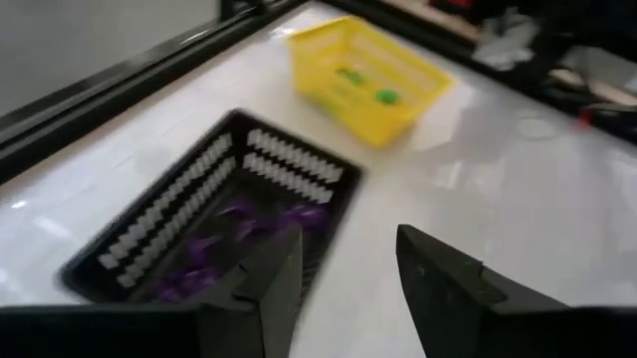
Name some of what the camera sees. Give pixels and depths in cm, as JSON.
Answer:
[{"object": "black basket", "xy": [199, 234], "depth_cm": 22.8}]

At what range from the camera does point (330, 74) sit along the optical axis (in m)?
0.31

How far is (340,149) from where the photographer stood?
320 millimetres

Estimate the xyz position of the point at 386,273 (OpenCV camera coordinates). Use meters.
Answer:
(0.050, 0.071, 0.247)

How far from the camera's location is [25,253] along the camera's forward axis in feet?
0.66

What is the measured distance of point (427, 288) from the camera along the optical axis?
0.268ft

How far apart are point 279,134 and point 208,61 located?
0.609 ft

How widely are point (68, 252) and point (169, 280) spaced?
7.0 centimetres

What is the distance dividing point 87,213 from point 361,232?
204 millimetres

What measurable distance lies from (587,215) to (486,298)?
37.6cm

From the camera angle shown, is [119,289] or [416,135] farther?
[416,135]

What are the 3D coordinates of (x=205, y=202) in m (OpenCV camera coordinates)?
(-0.086, 0.015, 0.239)

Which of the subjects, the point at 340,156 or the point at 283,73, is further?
the point at 283,73

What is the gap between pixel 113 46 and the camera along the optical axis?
1.68m

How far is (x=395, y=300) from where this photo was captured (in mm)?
235

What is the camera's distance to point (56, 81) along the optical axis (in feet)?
4.75

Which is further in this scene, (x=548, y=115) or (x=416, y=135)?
(x=548, y=115)

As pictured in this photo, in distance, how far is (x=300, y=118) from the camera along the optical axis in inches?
13.21
